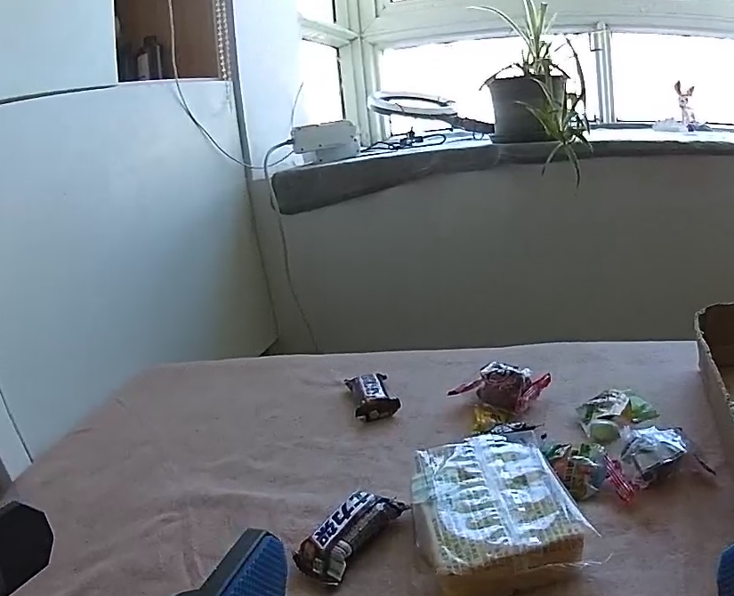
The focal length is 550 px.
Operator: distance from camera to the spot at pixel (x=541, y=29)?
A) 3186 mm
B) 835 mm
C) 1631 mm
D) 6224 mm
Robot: B) 835 mm
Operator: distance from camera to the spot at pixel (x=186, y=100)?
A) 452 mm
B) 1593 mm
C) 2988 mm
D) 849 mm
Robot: D) 849 mm
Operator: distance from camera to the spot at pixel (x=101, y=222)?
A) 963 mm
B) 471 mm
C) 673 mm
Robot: C) 673 mm
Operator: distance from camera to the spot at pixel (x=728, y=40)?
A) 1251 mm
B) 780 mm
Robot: A) 1251 mm
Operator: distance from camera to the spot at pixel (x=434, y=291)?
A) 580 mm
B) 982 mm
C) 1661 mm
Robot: B) 982 mm
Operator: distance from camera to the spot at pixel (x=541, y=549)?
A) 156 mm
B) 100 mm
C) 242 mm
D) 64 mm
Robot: C) 242 mm
